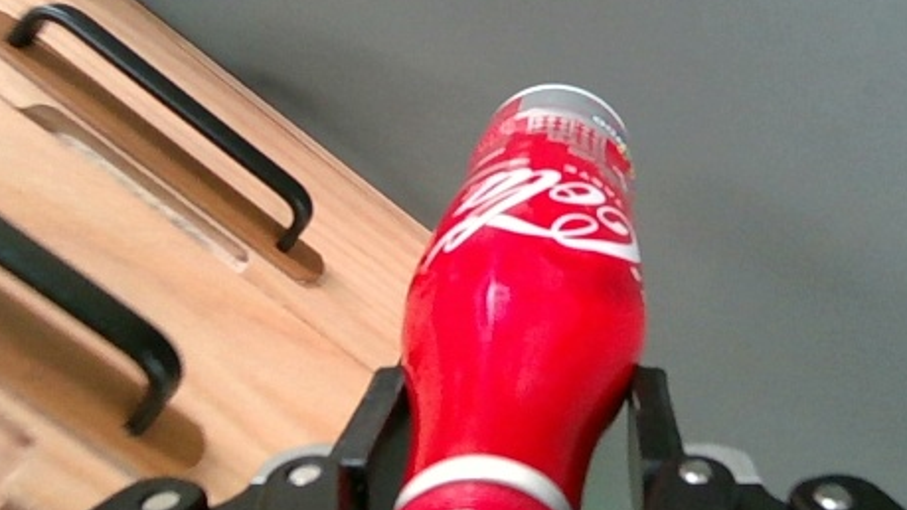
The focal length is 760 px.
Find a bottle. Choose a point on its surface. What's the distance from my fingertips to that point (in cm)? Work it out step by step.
Where the fingertips would meet: pixel (511, 407), depth ≈ 15.5 cm
Bottle: pixel (524, 313), depth ≈ 13.7 cm
Ahead = object depth − fingertip depth = 13.7 − 15.5 = -1.8 cm
Right of the fingertips ≈ 0.4 cm
Down from the fingertips ≈ -2.3 cm
Total distance = √(ahead² + right² + down²) = √((-1.8)² + 0.4² + (-2.3)²) = 2.9 cm
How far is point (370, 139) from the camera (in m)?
0.516
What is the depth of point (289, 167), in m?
0.464
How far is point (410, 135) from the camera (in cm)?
51.3
